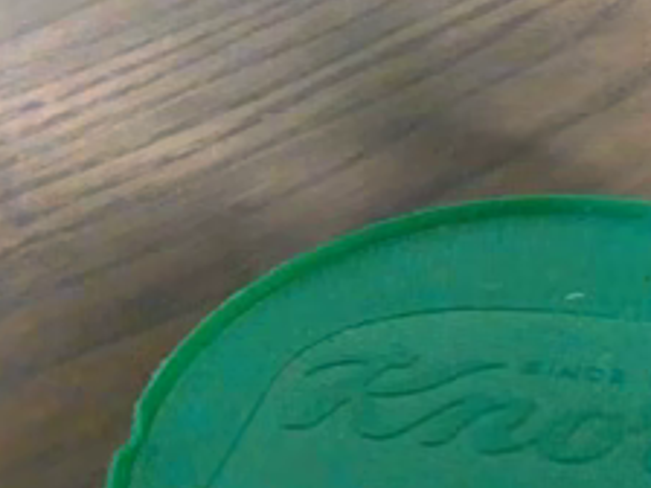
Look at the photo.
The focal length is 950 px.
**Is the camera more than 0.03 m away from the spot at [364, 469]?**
Yep.

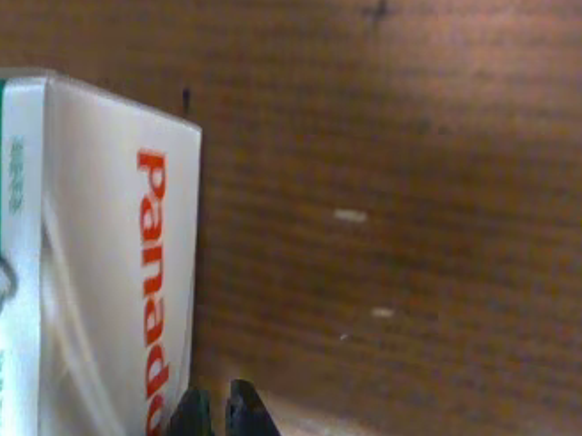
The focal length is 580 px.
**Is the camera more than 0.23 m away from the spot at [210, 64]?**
Nope.

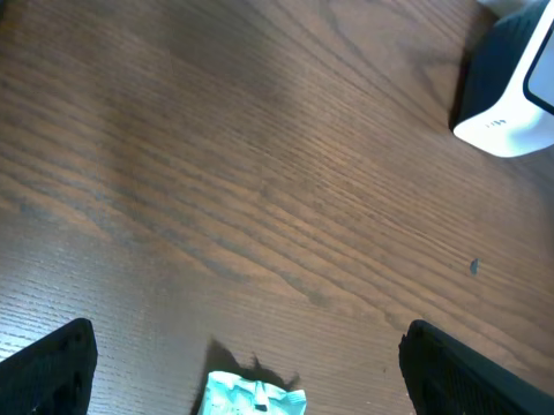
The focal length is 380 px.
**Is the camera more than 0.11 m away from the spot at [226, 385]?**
Yep.

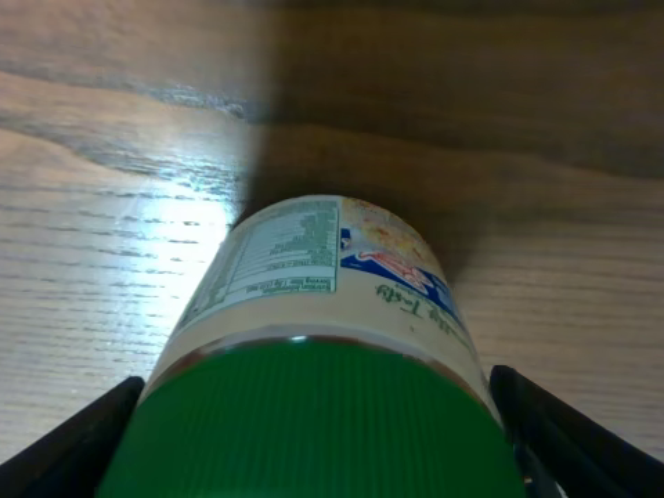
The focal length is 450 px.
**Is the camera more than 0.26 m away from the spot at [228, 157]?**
Nope.

